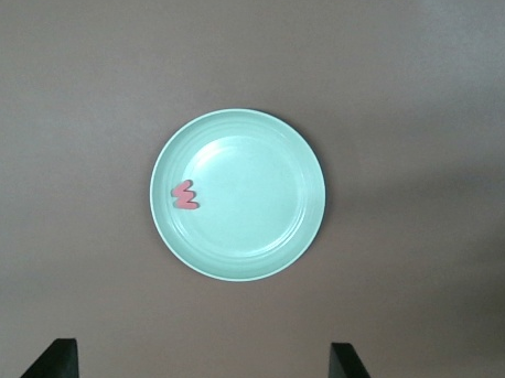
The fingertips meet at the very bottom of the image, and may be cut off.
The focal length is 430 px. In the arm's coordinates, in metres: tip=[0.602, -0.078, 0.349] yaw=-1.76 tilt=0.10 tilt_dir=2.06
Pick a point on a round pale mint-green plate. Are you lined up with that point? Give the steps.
Round pale mint-green plate: pixel (244, 216)
Where the gripper would land: (246, 209)
Gap right in the image ≈ -0.002 m
Gap up in the image ≈ -0.009 m
Image right, in the arm's axes = (cos(yaw), sin(yaw)) = (cos(-1.76), sin(-1.76)) = (-0.188, -0.982)
Image up, in the arm's axes = (-sin(yaw), cos(yaw)) = (0.982, -0.188)
Move = gap right · image right + gap up · image up = -0.002 · (-0.188, -0.982) + (-0.009) · (0.982, -0.188) = (-0.008, 0.004) m
Target = tip + move = (0.602, -0.078) + (-0.008, 0.004) = (0.594, -0.074) m
Length of the move = √((-0.008)² + 0.004²) = 0.009 m
Lined up (within 0.02 m)? 0.009 < 0.02, so yes
